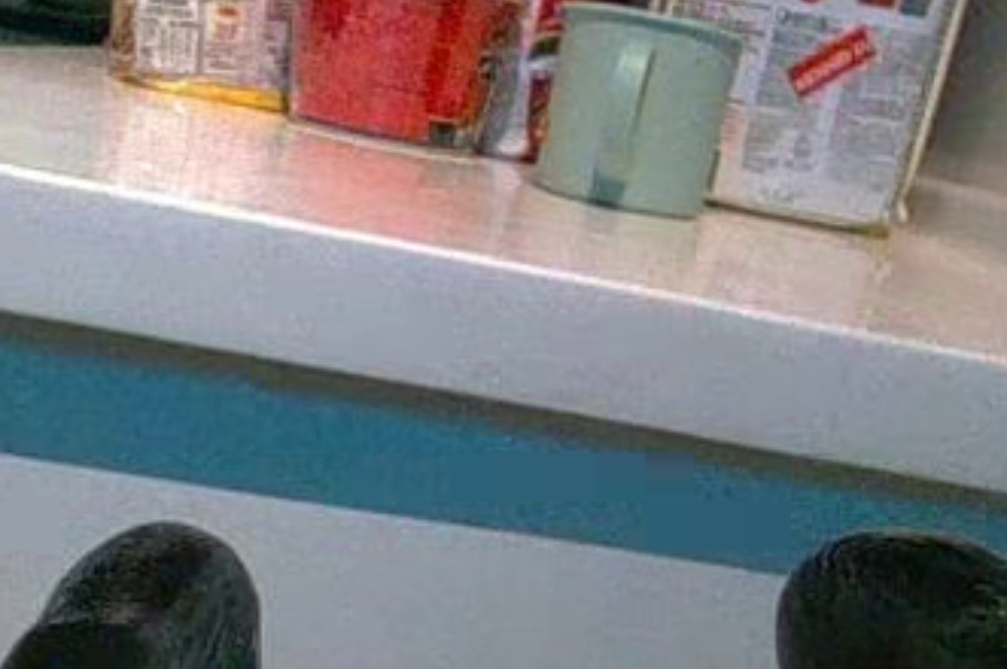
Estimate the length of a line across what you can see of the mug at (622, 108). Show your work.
True size ≈ 7.5 cm
Endpoints: (554, 94), (720, 130)
Apparent size = √((720 − 554)² + (130 − 94)²) = 170 px
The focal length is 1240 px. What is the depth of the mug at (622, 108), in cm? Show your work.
Distance = focal length × true size / apparent size = 1240 × 7.5 / 170 = 54.7 cm
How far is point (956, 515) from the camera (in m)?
0.346
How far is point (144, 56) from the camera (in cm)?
69.3
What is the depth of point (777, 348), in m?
0.318
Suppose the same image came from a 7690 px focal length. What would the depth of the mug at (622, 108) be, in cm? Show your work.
Distance = focal length × true size / apparent size = 7690 × 7.5 / 170 = 339.3 cm
